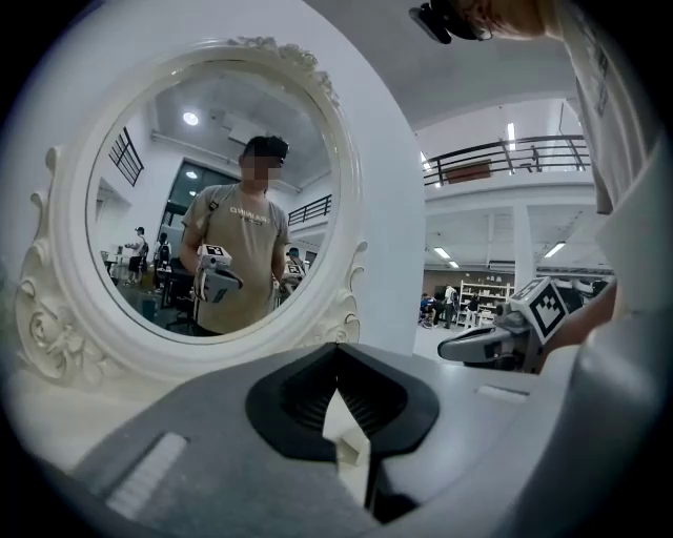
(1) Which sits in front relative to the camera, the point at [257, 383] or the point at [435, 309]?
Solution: The point at [257, 383]
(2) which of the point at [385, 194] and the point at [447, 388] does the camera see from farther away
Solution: The point at [385, 194]
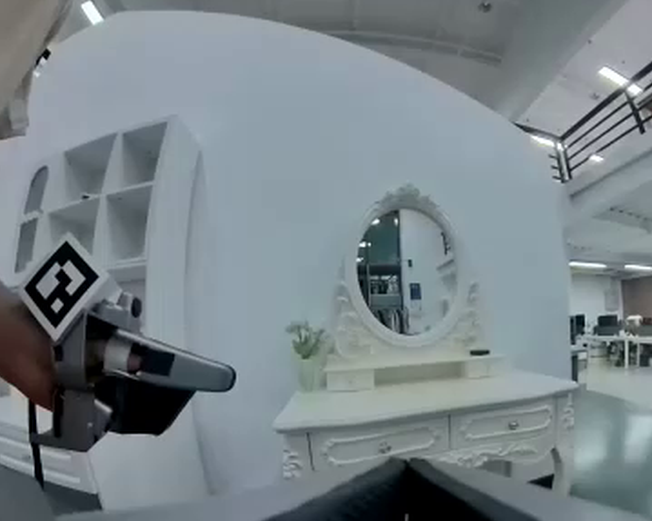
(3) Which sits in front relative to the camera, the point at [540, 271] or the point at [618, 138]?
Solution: The point at [540, 271]
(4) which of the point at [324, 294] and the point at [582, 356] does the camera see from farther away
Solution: The point at [582, 356]
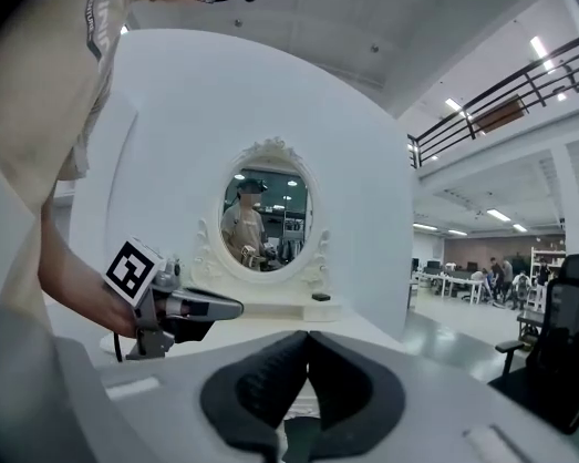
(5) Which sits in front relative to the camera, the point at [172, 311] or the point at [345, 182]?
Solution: The point at [172, 311]
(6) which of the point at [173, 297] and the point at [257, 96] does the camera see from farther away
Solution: The point at [257, 96]
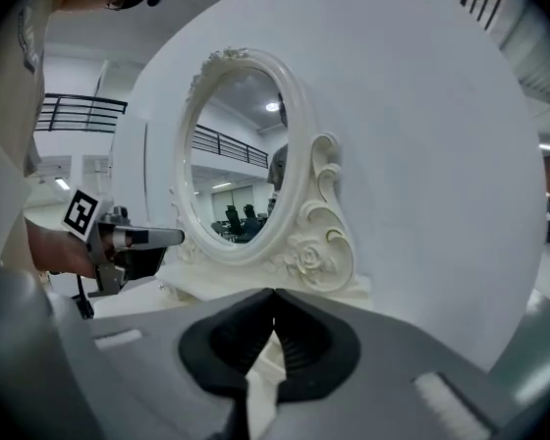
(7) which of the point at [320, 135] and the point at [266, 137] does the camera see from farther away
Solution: The point at [266, 137]
